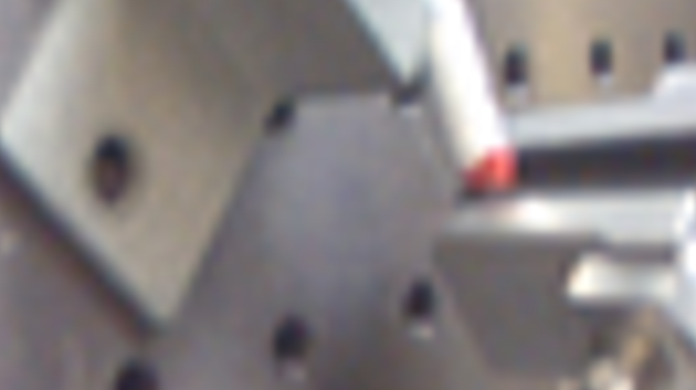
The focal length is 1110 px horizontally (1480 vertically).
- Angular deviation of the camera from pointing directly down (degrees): 41 degrees
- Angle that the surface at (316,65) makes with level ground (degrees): 89 degrees
